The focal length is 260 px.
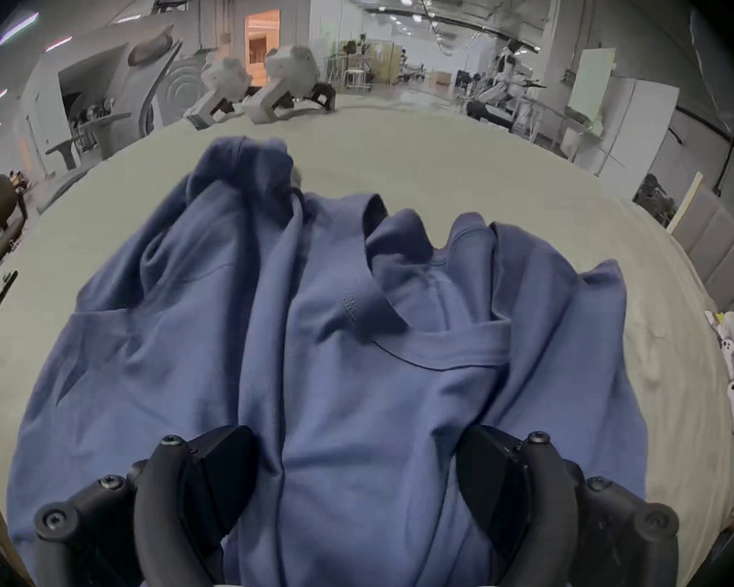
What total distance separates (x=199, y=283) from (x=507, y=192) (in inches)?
13.58

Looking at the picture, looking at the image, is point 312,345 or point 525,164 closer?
point 312,345

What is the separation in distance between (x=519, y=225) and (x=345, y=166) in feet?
0.63

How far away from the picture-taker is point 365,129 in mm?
382

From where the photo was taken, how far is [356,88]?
3980 millimetres

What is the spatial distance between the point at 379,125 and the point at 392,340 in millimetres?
429

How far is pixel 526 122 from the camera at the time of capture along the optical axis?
311.9 cm

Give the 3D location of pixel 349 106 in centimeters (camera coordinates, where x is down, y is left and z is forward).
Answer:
(-47.7, 3.8, 53.9)

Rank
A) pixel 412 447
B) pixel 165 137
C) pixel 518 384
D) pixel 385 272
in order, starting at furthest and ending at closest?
pixel 165 137 > pixel 385 272 > pixel 518 384 > pixel 412 447

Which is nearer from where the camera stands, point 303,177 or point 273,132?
point 303,177

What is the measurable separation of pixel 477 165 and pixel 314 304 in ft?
1.06

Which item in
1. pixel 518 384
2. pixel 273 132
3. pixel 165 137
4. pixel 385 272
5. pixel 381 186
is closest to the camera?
pixel 518 384

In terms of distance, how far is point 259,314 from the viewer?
15.4 cm

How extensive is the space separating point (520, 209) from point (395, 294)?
7.82 inches

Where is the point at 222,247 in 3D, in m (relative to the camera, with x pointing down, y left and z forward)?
(-0.037, 0.111, 0.175)

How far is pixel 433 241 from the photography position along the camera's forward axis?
0.602 feet

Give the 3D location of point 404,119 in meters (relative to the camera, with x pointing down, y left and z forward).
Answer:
(-0.381, -0.084, 0.475)

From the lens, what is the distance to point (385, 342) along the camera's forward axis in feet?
0.50

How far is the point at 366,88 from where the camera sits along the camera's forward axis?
13.240ft

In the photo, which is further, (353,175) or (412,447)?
(353,175)

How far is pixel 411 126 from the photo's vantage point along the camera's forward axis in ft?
1.43

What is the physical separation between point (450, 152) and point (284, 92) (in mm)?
378

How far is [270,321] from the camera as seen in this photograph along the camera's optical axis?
151 mm
